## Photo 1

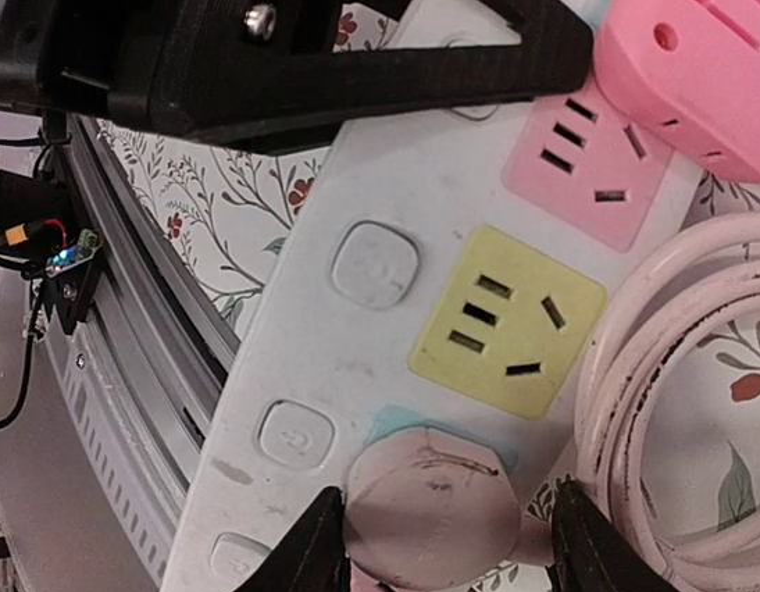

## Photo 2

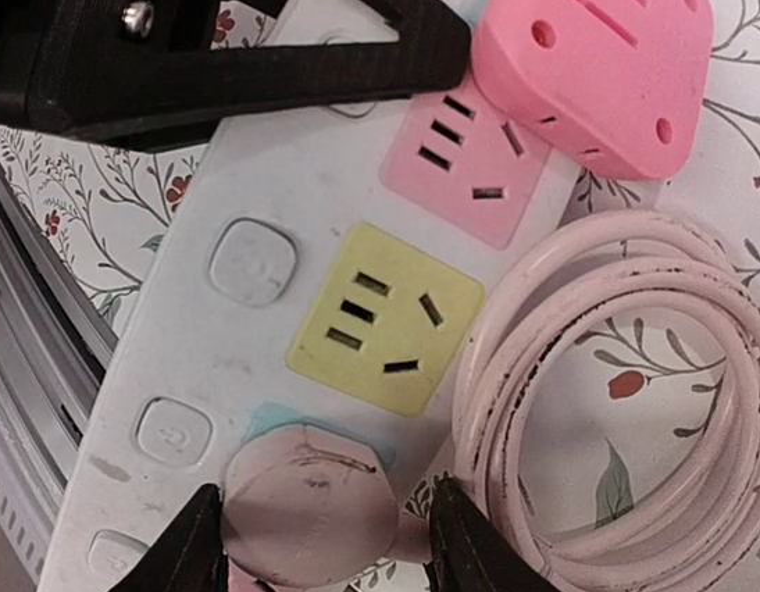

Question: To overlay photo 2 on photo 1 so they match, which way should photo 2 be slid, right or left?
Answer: right

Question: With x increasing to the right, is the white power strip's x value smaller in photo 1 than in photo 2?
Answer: no

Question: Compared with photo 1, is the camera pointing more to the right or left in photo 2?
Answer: right

